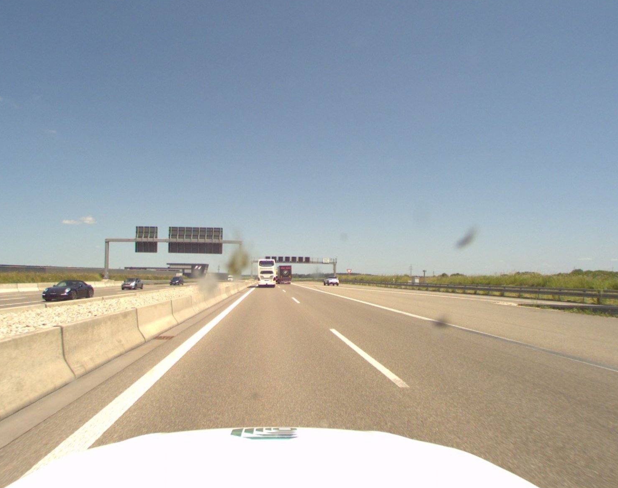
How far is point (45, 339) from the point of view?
513 centimetres

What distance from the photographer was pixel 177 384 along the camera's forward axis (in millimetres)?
5502

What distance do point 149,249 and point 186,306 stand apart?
175 ft

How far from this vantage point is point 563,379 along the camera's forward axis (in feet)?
20.7

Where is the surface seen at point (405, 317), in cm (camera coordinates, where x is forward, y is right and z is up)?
(1573, 350, -275)

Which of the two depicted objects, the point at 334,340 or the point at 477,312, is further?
the point at 477,312

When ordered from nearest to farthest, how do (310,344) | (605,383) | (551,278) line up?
(605,383) → (310,344) → (551,278)

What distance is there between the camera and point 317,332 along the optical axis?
11.3 m

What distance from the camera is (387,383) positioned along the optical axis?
19.2ft

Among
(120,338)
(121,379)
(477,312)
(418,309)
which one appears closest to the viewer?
(121,379)

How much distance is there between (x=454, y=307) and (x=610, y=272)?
20.3 metres

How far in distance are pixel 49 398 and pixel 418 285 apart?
50.5 metres

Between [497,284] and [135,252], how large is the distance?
51100mm

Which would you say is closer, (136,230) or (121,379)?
(121,379)

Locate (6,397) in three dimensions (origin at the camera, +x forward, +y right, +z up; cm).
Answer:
(411, -345, -171)

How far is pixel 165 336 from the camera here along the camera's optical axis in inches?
397

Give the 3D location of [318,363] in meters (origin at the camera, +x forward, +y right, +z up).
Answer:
(7.17, 0.14, -2.10)

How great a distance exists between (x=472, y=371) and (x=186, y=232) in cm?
6201

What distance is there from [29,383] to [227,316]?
11.3m

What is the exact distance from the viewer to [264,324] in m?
13.3

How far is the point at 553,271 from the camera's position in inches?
1500

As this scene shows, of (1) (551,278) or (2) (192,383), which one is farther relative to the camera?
(1) (551,278)

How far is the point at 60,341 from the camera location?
5.55 meters
